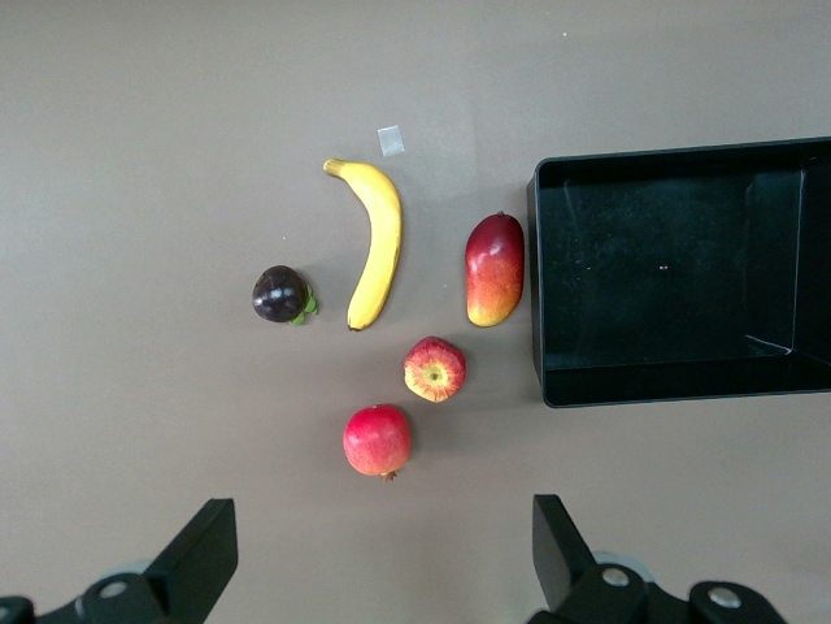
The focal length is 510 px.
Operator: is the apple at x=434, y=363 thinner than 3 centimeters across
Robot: No.
